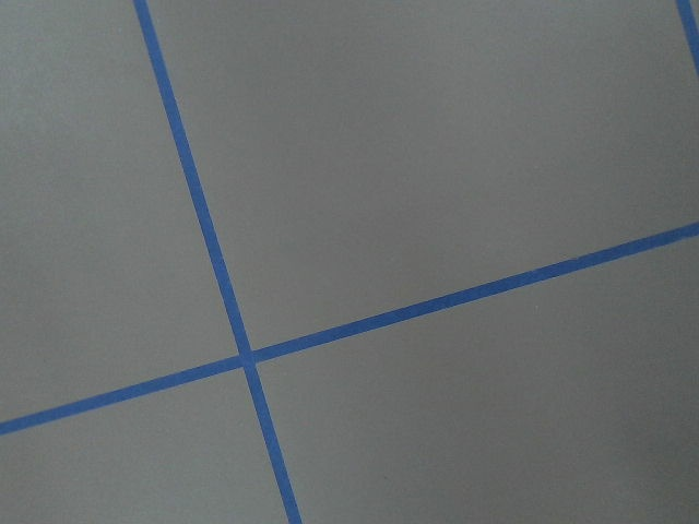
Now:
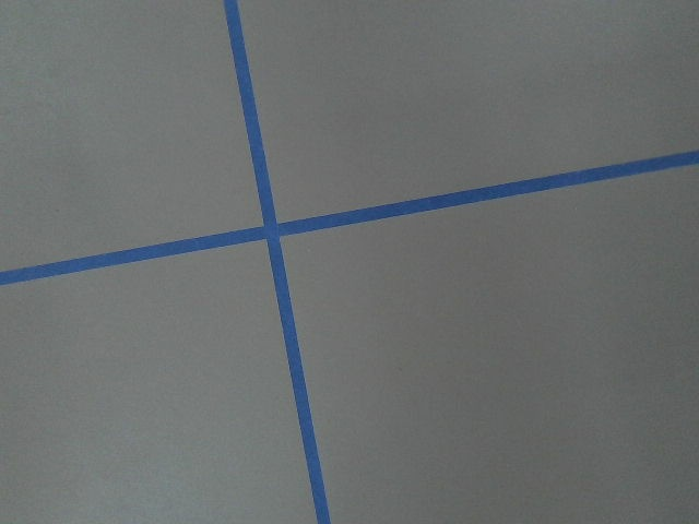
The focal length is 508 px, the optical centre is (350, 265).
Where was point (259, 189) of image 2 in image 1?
[231, 320]
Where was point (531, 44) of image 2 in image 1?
[477, 152]
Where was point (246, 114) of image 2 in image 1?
[210, 250]
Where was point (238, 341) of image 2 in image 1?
[227, 469]
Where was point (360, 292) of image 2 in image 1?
[340, 409]
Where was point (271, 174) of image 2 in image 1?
[241, 304]
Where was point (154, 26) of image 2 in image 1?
[114, 178]
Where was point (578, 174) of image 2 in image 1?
[539, 271]
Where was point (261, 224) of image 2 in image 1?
[236, 353]
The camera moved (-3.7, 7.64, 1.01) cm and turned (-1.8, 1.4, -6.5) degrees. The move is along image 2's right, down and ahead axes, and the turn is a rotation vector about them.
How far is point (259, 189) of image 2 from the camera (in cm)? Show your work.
In image 1: (231, 320)
Lens distortion: small
Corrected for the turn = (231, 320) rotated by (1.8, -1.4, 6.5) degrees = (214, 290)
Disparity in y = 290 - 189 = 101 px
Pixels from centre = 290 - 265 = 25 px
Depth = (focal length * move down - pixels from centre * move ahead) / disparity = (508 * 7.64 - 25 * 1.01) / 101 = (3881.12 - 25.25) / 101 = 3855.87 / 101 = 38.2 cm
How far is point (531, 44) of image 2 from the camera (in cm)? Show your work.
In image 1: (477, 152)
Lens distortion: small
Corrected for the turn = (477, 152) rotated by (1.8, -1.4, 6.5) degrees = (478, 150)
Disparity in y = 150 - 44 = 106 px
Pixels from centre = 150 - 265 = -115 px
Depth = (focal length * move down - pixels from centre * move ahead) / disparity = (508 * 7.64 - (-115) * 1.01) / 106 = (3881.12 - (-116.15)) / 106 = 3997.27 / 106 = 37.7 cm
